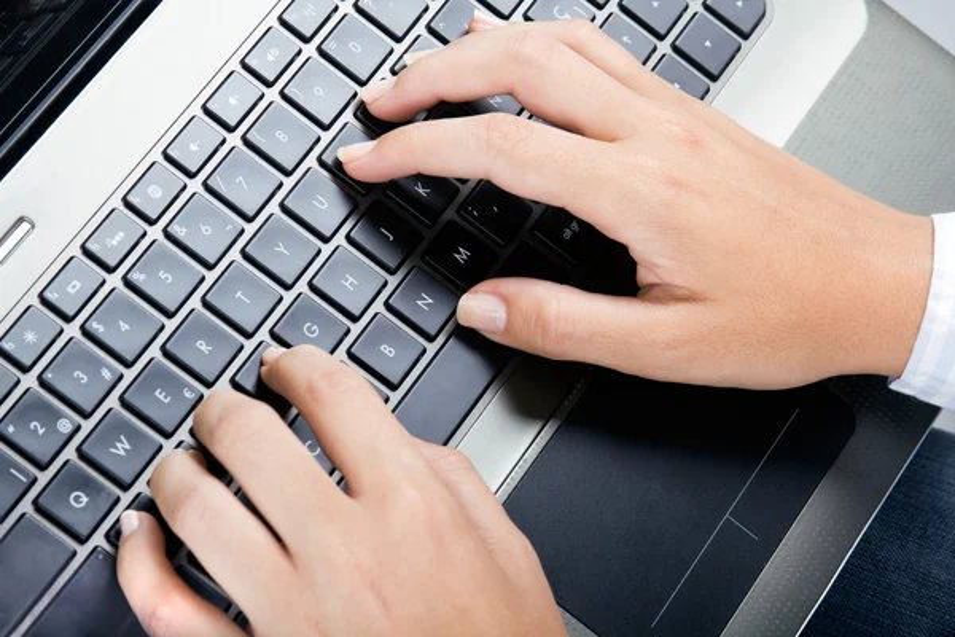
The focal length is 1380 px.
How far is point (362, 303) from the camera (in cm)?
41.5
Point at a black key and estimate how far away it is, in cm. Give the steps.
Pixel: (451, 386)
Edge pixels: (411, 433), (491, 341)
Span in the image = sqrt((491 - 411)**2 + (433 - 341)**2) = 122 px
Physical span ~ 3.7 cm
Distance = focal length * physical span / span in the image = 1380 * 3.7 / 122 = 41.9 cm
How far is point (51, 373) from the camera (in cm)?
39.7
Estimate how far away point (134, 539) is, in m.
0.386
